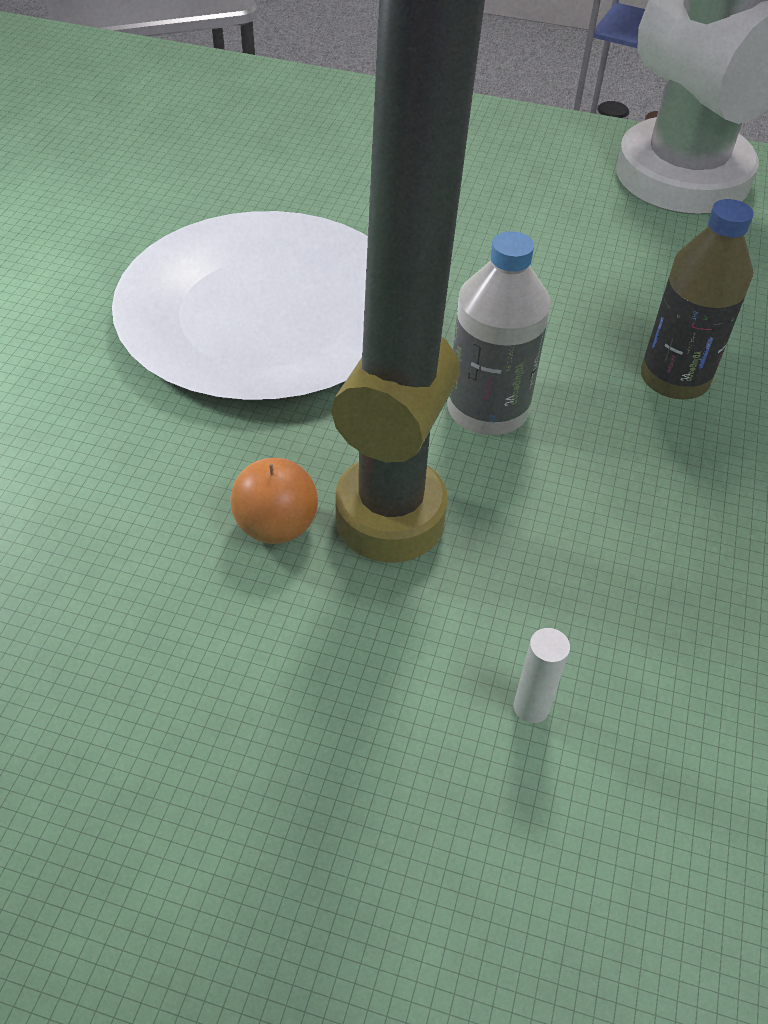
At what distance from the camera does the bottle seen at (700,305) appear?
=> The bottle seen at (700,305) sits 75.7 centimetres from the camera.
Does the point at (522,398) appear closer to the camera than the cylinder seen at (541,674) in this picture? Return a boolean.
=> False
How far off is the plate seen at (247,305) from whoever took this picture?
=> From the look of it, the plate seen at (247,305) is 88.9 centimetres from the camera.
